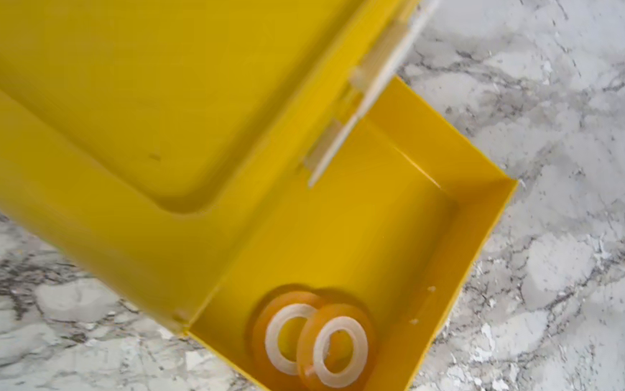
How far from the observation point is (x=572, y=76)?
415mm

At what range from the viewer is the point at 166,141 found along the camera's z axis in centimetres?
9.4

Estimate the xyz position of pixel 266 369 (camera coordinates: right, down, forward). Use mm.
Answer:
(-25, 98, 293)

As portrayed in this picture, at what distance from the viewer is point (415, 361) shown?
25.4cm

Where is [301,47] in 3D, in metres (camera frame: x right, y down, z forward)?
(-0.002, -0.029, 0.105)

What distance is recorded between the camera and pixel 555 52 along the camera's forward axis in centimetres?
41.7

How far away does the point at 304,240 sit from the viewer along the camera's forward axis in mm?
323

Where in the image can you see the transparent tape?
[312, 342]

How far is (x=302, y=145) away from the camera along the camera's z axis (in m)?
0.101

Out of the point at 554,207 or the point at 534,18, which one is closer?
the point at 554,207

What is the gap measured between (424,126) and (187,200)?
247 millimetres

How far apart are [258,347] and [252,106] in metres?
0.220

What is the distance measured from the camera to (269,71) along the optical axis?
10.2 centimetres

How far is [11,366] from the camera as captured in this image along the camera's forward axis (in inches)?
10.90

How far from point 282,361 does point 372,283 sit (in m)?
0.077

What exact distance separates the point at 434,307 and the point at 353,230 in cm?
8.0

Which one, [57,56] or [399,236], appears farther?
[399,236]

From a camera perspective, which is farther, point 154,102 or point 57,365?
point 57,365
